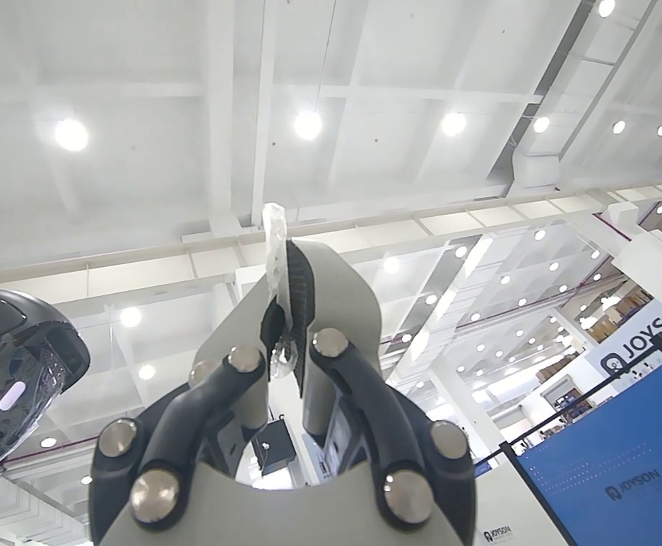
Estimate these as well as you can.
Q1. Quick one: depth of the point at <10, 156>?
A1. 3.314m

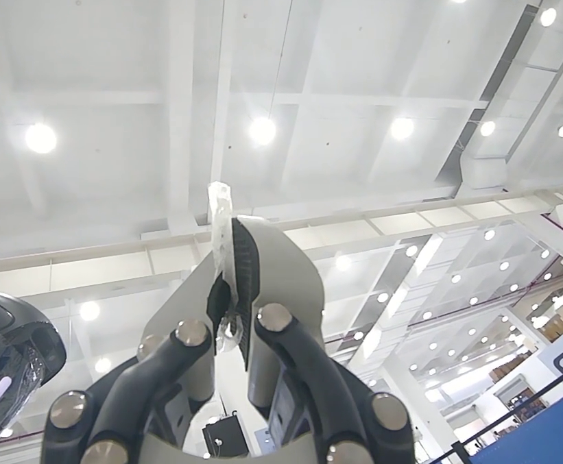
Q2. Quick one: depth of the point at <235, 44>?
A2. 3.902m

